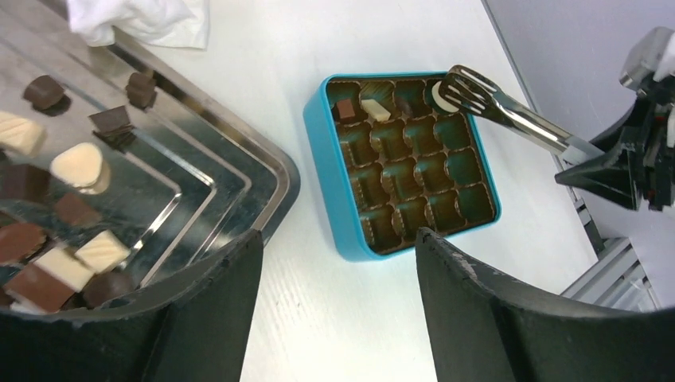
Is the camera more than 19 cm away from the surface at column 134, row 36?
yes

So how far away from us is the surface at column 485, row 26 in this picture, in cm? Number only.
53.9

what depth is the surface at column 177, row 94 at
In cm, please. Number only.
32.0

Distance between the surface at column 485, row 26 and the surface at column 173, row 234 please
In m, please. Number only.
0.535

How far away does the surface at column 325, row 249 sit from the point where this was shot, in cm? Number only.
35.2

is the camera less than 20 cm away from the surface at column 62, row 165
no

